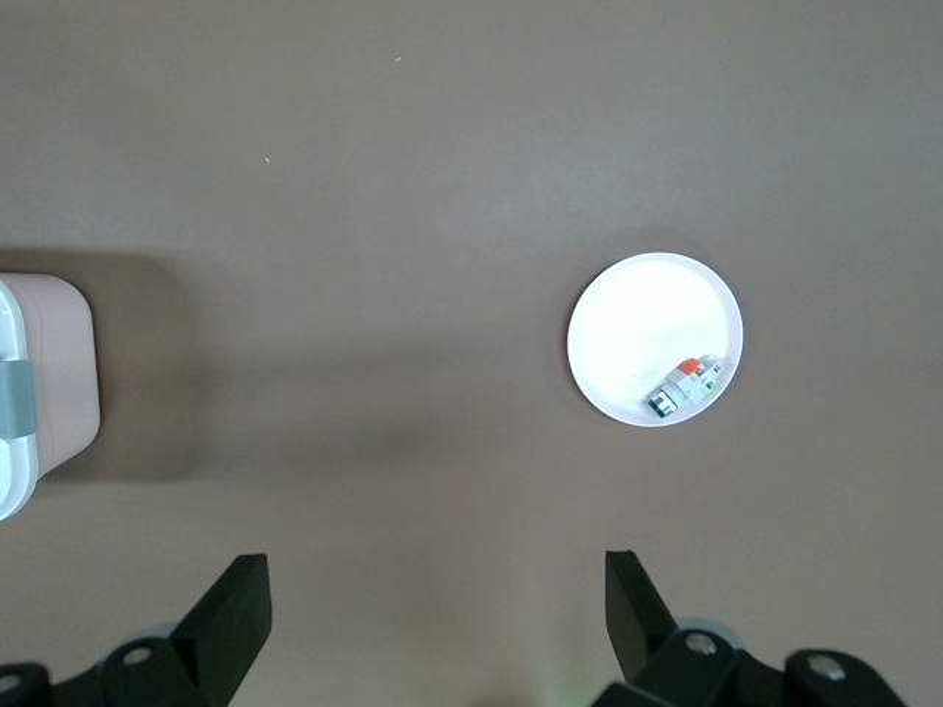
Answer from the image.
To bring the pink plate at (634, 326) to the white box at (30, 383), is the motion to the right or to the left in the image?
left

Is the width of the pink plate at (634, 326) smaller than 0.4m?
yes

